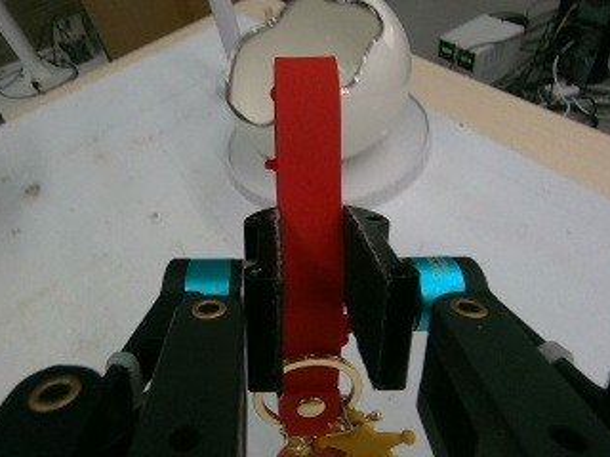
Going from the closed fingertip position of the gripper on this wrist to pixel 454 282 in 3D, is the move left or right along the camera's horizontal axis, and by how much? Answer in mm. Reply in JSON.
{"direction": "right", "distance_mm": 29}

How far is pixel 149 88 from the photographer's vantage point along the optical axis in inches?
18.92

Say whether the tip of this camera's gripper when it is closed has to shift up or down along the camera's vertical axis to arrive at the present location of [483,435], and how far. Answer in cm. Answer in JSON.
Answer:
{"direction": "down", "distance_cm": 2.0}

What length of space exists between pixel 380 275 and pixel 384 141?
260 millimetres

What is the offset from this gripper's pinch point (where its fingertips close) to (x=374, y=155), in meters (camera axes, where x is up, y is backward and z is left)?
(0.061, -0.203, -0.052)

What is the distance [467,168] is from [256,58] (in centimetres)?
18.2

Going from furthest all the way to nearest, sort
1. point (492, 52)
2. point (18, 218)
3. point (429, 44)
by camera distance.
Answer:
point (429, 44), point (492, 52), point (18, 218)

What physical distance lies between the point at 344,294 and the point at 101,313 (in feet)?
0.742

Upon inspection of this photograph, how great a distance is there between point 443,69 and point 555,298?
28.0 centimetres

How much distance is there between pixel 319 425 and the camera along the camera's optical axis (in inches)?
4.45

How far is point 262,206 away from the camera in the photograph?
0.313 metres

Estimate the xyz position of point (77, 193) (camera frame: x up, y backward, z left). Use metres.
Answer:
(0.033, -0.369, 0.212)

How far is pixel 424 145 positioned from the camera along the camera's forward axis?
31.5 cm

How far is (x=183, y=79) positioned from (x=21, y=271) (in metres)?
0.281

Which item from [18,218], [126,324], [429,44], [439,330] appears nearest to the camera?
[439,330]

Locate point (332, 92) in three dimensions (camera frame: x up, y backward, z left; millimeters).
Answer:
(32, -99, -6)

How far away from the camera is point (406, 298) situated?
7.6 centimetres

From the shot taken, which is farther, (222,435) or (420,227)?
(420,227)

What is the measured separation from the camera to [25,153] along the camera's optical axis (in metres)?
0.433

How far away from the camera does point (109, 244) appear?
0.317 m

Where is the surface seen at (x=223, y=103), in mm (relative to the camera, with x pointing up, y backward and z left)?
(130, -425, 85)

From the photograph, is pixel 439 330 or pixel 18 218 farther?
pixel 18 218

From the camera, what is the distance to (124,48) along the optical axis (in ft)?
5.539

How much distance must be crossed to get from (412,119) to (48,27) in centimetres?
227.8

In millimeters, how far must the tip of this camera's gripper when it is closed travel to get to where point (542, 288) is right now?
189

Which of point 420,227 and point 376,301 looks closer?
point 376,301

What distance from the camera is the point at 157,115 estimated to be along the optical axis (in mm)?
435
